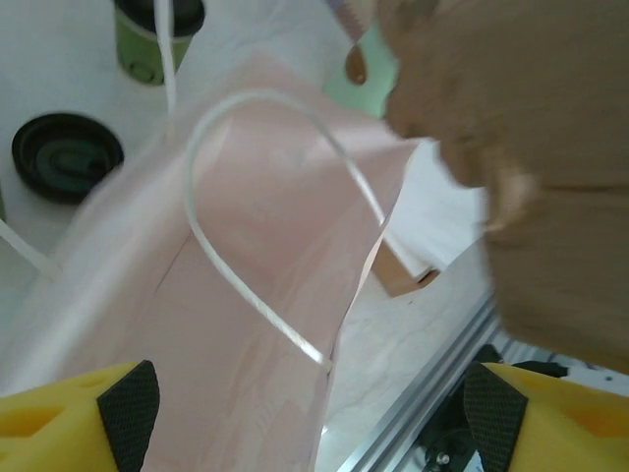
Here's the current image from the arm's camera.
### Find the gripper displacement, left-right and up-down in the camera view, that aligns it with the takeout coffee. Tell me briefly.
Just 15.2 centimetres left and 7.7 centimetres up.

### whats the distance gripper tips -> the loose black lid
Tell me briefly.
Close to 38.1 centimetres.

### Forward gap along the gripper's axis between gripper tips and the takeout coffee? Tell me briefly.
35.6 centimetres or so.

